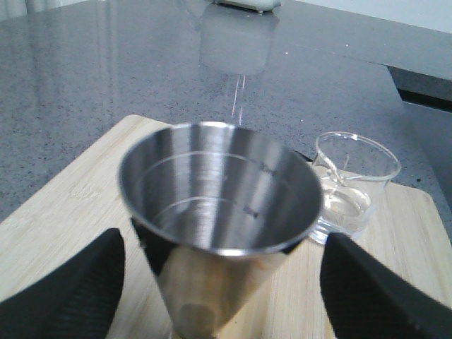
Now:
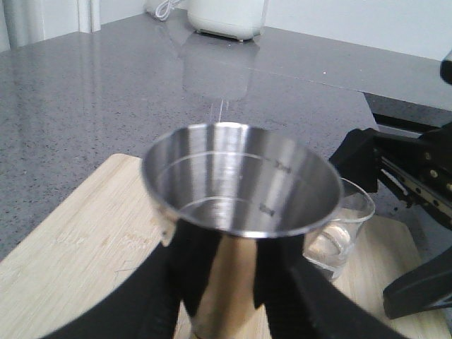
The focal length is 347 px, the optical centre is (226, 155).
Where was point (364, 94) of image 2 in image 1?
[388, 67]
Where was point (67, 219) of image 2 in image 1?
[81, 174]
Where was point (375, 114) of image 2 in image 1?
[399, 89]
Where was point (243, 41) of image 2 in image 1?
[262, 12]
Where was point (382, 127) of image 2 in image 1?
[407, 104]
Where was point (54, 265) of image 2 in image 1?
[68, 216]
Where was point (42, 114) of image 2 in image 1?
[58, 76]
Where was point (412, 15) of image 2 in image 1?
out of view
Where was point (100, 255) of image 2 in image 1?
[114, 209]
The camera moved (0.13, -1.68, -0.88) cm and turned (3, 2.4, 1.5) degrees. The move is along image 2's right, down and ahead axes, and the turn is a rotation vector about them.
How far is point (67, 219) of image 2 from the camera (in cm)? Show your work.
Same point in image 1: (81, 174)
Lens distortion: small
Without the rotation = (81, 174) rotated by (-3, -2.4, -1.5) degrees = (64, 197)
Shift in y = 197 - 219 = -22 px
Pixels from centre = 197 - 155 = 42 px
Depth = (focal length * move down - pixels from centre * move ahead) / shift = (347 * (-1.68) - 42 * (-0.88)) / (-22) = (-582.96 - (-36.96)) / (-22) = -546 / (-22) = 24.8 cm
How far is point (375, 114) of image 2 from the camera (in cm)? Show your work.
Same point in image 1: (399, 89)
Lens distortion: small
Without the rotation = (399, 89) rotated by (-3, -2.4, -1.5) degrees = (378, 105)
Shift in y = 105 - 114 = -9 px, too small to triangulate
Depth ~ 74.2 cm
